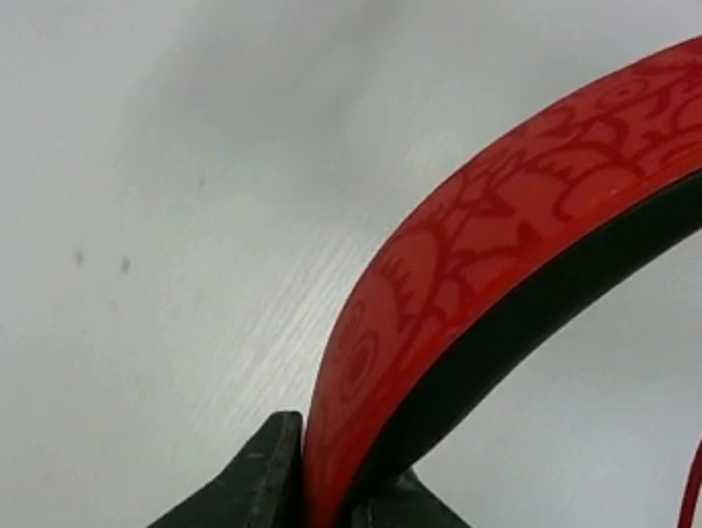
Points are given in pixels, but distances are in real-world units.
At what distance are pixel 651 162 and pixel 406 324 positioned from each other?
0.105ft

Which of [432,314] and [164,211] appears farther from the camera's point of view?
[164,211]

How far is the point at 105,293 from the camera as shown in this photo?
0.451m

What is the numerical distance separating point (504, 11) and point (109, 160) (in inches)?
10.57

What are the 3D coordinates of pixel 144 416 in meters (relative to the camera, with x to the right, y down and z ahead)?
(-0.116, 0.085, 0.438)

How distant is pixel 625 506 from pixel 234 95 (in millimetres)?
343

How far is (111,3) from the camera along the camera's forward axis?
492 mm

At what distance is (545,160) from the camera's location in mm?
93

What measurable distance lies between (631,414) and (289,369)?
0.212 m

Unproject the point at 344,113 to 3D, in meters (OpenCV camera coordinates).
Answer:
(-0.004, -0.091, 0.498)

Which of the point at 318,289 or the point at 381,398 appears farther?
the point at 318,289

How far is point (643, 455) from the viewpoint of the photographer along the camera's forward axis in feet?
1.562

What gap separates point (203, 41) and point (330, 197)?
4.80 inches

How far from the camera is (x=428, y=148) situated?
50.2cm

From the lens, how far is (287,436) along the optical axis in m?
0.127

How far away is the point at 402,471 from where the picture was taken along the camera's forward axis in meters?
0.103

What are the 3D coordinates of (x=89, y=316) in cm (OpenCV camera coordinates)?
(-14.8, 3.0, 44.7)

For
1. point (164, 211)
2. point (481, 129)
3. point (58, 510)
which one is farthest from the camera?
point (481, 129)

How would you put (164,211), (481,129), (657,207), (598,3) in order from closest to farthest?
(657,207) < (164,211) < (481,129) < (598,3)

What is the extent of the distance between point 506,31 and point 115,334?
0.311 metres

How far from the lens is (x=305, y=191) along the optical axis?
483 millimetres

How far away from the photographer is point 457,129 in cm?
50.7

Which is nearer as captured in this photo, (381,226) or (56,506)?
(56,506)
